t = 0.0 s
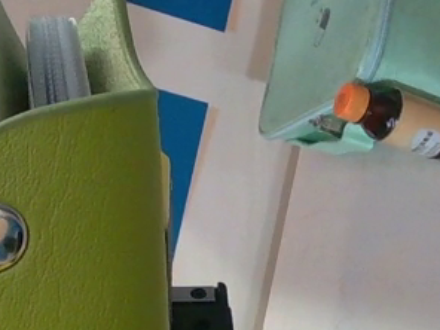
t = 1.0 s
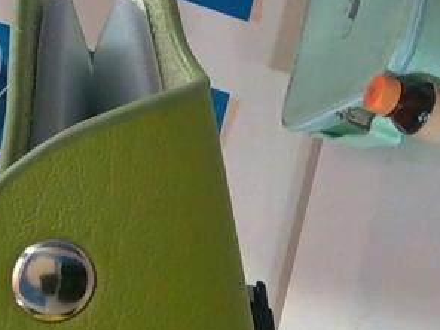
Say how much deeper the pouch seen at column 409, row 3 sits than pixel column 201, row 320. 39.9 centimetres.
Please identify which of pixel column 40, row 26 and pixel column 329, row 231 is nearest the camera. Pixel column 40, row 26 is in front.
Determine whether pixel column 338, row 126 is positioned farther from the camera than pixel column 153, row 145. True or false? True.
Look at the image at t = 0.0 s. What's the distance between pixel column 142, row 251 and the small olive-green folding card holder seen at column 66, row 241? Close to 1.1 centimetres.
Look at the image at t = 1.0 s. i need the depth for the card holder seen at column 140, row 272 Its depth is about 7.0 centimetres.
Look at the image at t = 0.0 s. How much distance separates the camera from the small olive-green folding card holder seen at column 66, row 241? The camera is 8.1 centimetres from the small olive-green folding card holder seen at column 66, row 241.
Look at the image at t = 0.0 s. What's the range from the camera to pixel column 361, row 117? I'd estimate 46.4 centimetres.
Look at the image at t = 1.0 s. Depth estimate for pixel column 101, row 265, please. Its depth is about 6.9 centimetres.
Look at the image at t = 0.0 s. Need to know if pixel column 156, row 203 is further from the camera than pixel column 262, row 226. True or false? False.
